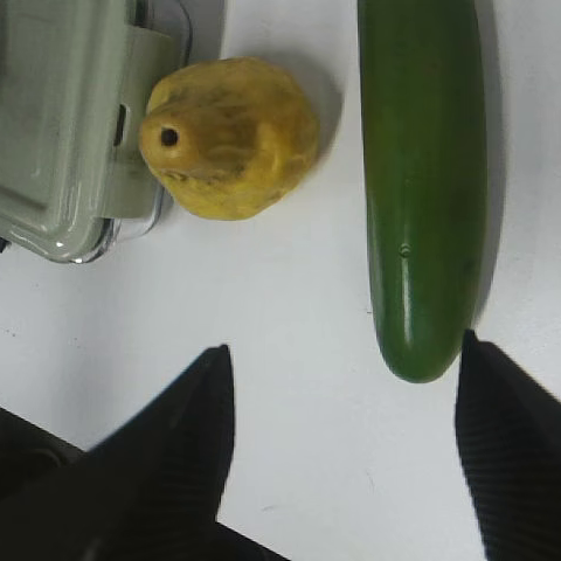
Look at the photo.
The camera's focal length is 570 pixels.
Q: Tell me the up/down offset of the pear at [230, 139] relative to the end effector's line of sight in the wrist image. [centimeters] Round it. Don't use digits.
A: up: three centimetres
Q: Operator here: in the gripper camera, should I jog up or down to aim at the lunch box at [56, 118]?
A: up
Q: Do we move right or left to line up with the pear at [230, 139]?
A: left
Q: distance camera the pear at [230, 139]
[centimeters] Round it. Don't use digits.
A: twenty-one centimetres
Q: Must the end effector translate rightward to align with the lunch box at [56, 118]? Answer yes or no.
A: no
